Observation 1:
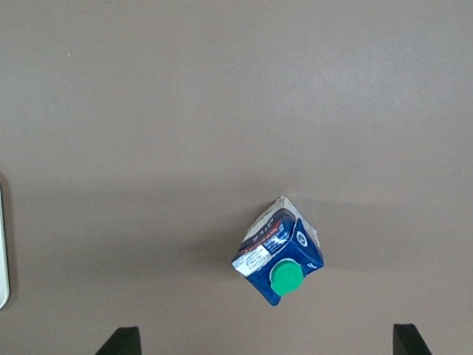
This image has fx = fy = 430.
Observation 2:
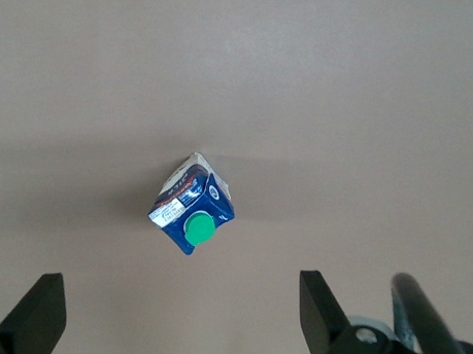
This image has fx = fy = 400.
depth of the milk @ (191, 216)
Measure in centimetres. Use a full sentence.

The distance between the lens and the milk @ (191, 216) is 43.8 cm.

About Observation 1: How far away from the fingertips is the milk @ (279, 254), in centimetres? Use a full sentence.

From the end effector fingertips to the milk @ (279, 254) it is 27.5 cm.

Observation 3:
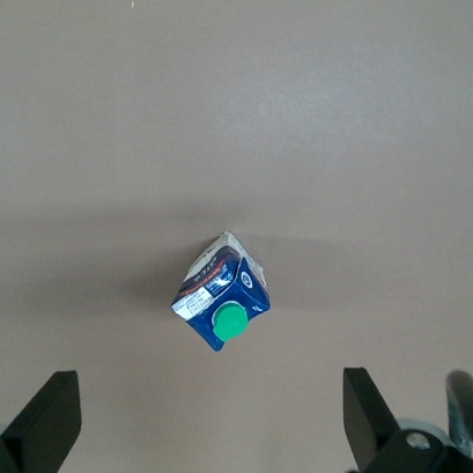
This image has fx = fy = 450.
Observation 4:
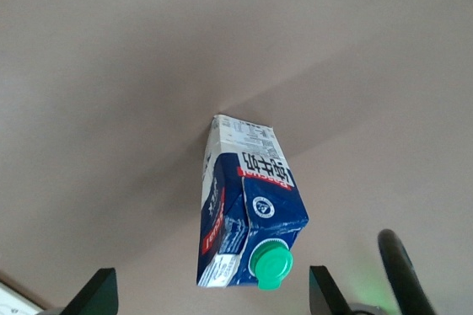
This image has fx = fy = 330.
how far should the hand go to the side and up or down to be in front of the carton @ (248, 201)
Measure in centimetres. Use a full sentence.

The lateral and vertical move bringing the gripper in line with the carton @ (248, 201) is 2.2 cm to the right and 1.4 cm up.

